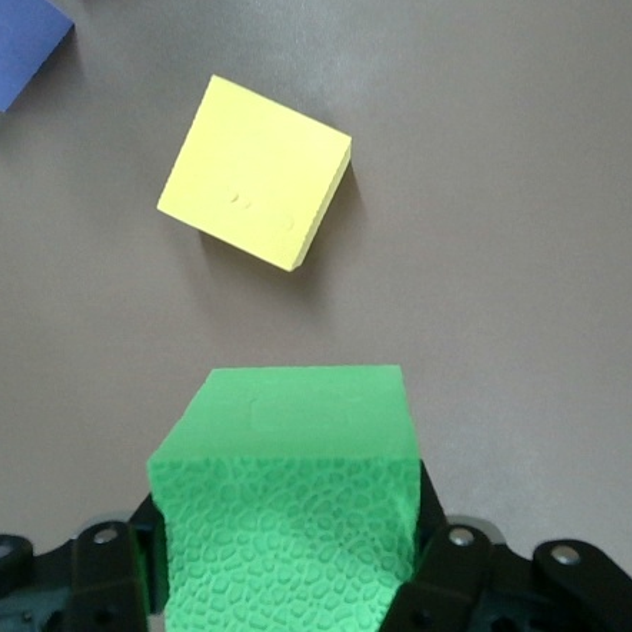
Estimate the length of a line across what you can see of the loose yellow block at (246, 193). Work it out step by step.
Physical size: about 6.0 cm
Opposite edges: (224, 241), (286, 107)
Size in pixels = sqrt((286 - 224)^2 + (241 - 107)^2) = 148 px
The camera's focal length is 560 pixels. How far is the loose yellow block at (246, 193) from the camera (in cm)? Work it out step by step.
Distance = focal length * physical size / size in pixels = 560 * 6.0 / 148 = 22.7 cm
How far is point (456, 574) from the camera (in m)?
0.100
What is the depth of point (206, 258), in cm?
29.2
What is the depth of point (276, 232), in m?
0.231
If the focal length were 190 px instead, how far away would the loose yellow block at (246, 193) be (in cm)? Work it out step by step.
Distance = focal length * physical size / size in pixels = 190 * 6.0 / 148 = 7.7 cm
